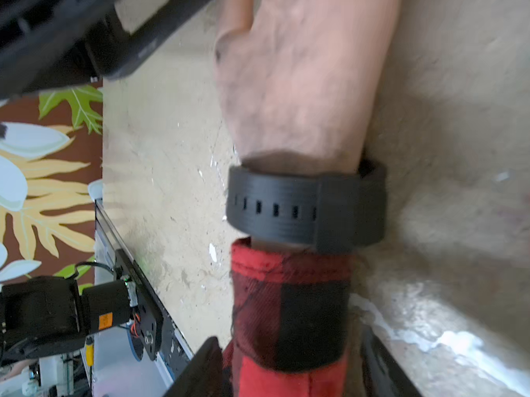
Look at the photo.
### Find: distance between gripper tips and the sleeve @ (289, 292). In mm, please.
approx. 19 millimeters

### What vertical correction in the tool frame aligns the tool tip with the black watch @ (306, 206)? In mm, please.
47 millimeters up

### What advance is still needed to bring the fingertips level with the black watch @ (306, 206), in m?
approx. 0.016 meters

